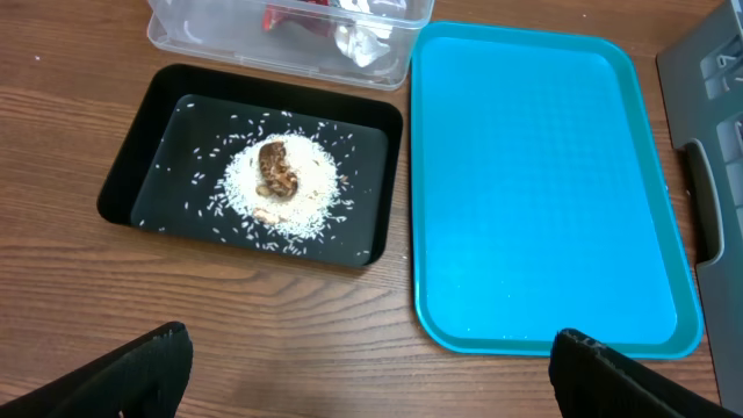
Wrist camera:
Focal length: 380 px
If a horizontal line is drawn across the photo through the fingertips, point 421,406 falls below it.
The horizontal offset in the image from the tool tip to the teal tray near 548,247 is 192 mm right.
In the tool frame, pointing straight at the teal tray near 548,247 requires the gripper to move down.
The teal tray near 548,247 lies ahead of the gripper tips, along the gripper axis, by 281 mm.
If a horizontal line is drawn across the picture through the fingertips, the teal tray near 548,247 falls above it.
